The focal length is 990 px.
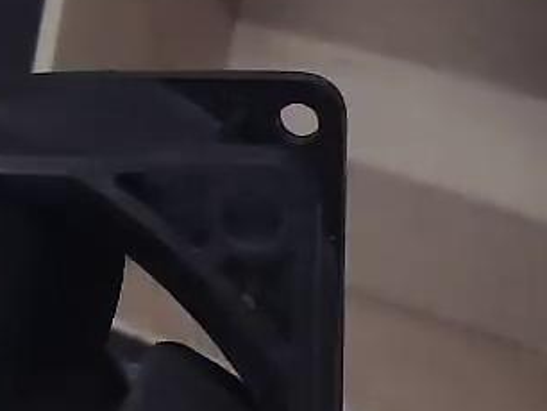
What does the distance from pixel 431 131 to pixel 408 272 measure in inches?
1.72

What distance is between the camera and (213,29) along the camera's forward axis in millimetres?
301

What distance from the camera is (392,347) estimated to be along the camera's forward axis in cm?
26.0

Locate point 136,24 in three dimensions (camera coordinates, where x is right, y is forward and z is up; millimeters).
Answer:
(-37, 262, 50)

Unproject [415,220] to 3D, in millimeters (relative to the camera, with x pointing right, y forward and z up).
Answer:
(42, 294, -4)

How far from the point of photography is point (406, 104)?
0.291m

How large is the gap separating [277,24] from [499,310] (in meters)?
0.112

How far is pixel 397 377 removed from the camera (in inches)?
9.38

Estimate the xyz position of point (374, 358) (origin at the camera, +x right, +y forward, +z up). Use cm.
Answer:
(2.6, 24.9, -3.9)

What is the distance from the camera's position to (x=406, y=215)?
0.967ft

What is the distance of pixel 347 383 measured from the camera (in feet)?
0.749

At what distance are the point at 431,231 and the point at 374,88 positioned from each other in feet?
0.152

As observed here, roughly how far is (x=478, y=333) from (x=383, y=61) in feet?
0.283

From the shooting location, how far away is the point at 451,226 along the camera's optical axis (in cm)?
28.9

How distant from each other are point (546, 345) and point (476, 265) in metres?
0.032

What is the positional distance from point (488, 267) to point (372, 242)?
37 mm

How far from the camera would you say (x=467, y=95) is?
283mm

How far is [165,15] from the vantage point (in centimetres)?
27.4
